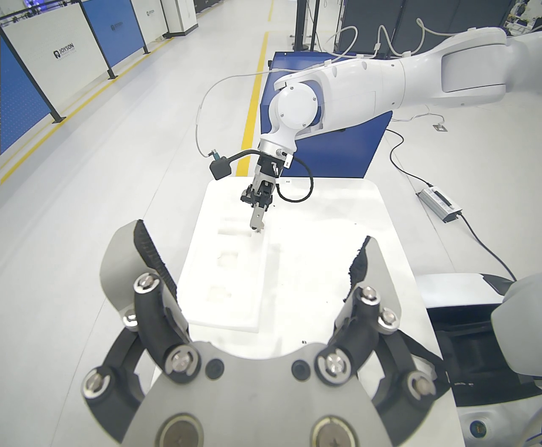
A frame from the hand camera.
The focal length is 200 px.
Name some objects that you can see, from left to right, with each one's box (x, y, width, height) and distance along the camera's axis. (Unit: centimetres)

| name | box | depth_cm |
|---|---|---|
| blue partition panel | [82, 0, 62, 66] | 306.0 |
| white partition panel | [132, 0, 36, 44] | 385.9 |
| white foam tray | [177, 201, 91, 131] | 48.0 |
| blue partition panel | [260, 52, 132, 126] | 71.1 |
| silver power adapter | [417, 186, 45, 37] | 128.6 |

